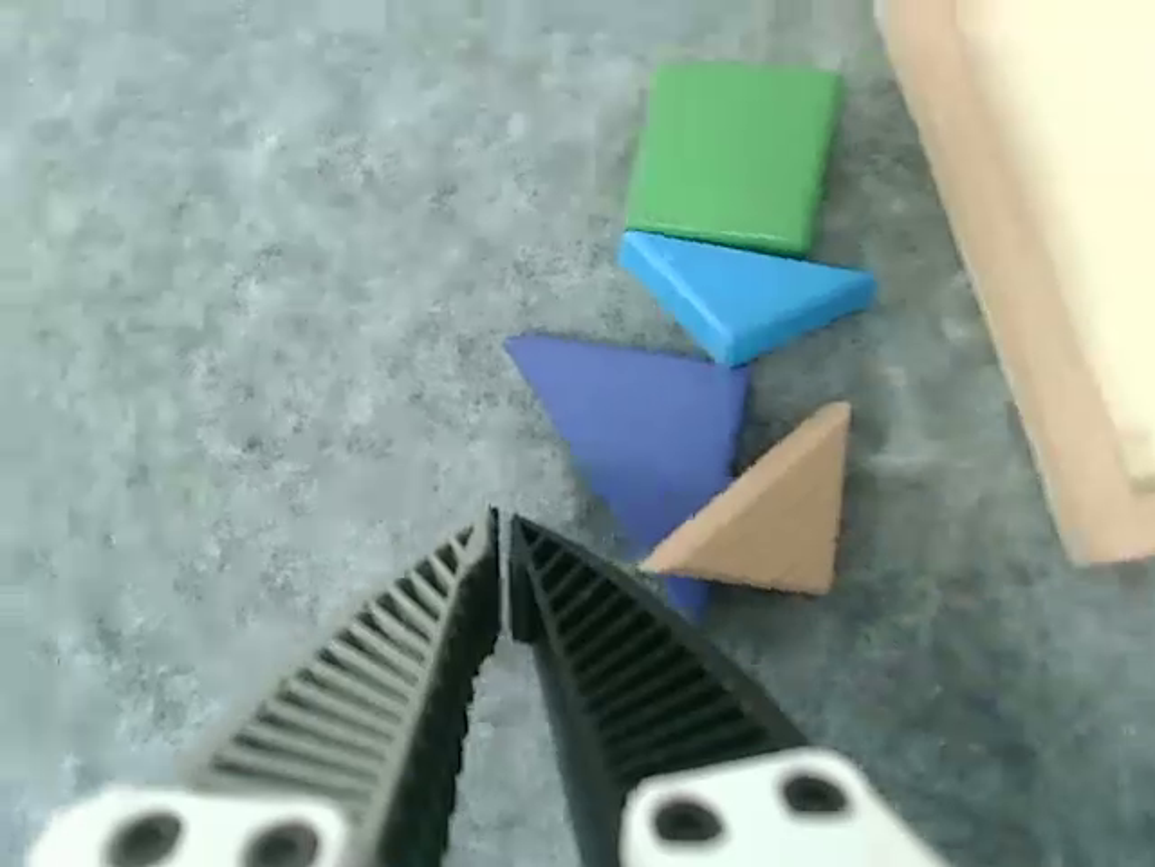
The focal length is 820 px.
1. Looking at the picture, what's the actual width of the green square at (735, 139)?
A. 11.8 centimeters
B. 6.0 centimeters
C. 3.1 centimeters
C.
